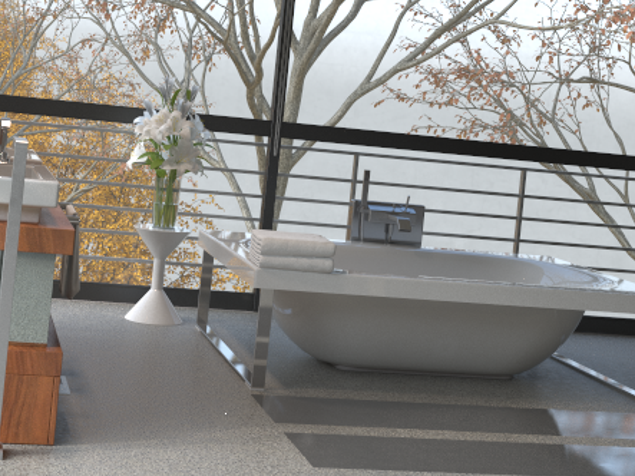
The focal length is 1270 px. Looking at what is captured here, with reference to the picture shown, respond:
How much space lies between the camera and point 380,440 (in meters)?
4.74

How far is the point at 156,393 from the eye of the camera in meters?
5.07

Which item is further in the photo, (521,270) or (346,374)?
(521,270)

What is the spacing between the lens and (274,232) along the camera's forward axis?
545 cm

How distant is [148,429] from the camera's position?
4.53 meters

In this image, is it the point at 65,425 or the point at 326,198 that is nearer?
the point at 65,425

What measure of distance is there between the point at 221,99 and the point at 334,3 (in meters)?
11.5

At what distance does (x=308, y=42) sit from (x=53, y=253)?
1623 centimetres

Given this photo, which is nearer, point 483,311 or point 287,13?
point 483,311

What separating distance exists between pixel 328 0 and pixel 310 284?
13.0 ft

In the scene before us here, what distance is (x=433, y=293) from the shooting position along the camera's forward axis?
5.46 m

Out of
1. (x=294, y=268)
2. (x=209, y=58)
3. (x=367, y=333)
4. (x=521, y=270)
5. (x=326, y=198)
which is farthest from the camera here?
(x=209, y=58)

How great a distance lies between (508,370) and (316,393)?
1104mm

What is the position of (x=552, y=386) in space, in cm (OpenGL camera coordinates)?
(109, -68, -609)

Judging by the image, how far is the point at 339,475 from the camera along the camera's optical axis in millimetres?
4247

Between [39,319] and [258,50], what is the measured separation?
1577 cm

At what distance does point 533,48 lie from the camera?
9.37 metres

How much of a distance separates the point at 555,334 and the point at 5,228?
113 inches

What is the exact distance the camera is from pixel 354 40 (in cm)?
883

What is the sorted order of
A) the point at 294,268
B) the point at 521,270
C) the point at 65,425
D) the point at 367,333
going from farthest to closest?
the point at 521,270 → the point at 367,333 → the point at 294,268 → the point at 65,425

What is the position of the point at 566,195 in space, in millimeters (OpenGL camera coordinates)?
(1823, 318, -9454)

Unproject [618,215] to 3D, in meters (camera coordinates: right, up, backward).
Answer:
(2.24, 0.18, -9.66)

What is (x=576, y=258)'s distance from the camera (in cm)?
952
